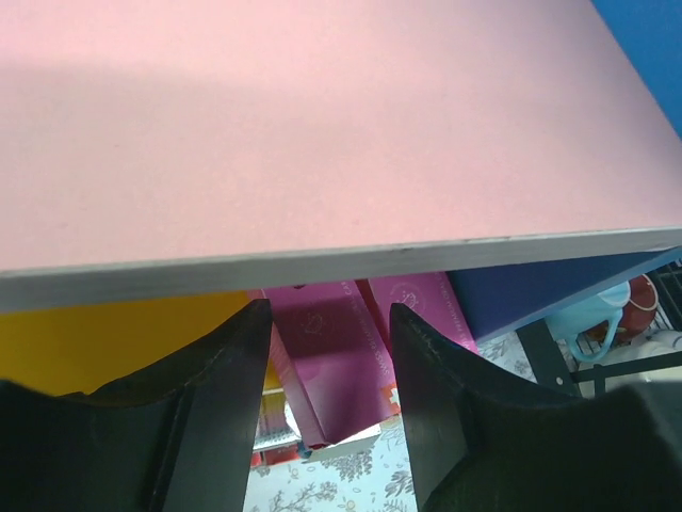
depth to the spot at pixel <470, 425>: 6.3 cm
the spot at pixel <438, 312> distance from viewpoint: 17.1 cm
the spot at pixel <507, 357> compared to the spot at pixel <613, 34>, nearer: The spot at pixel <613, 34>
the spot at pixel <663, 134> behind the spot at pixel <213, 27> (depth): 2.5 cm
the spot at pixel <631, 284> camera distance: 52.2 cm
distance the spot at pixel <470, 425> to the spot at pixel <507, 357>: 52.3 cm
